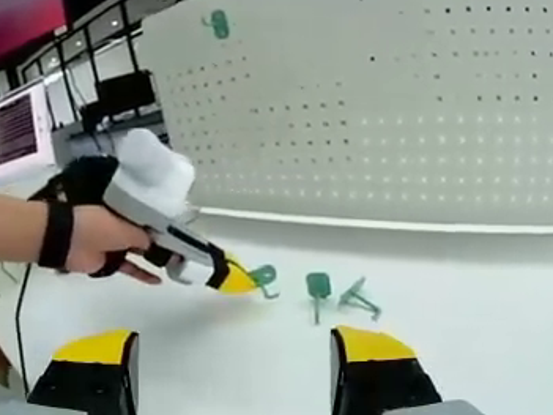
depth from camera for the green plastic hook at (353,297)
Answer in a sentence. The green plastic hook at (353,297) sits about 32.2 cm away.
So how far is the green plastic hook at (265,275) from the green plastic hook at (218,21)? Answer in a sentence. It comes to 35.3 cm.
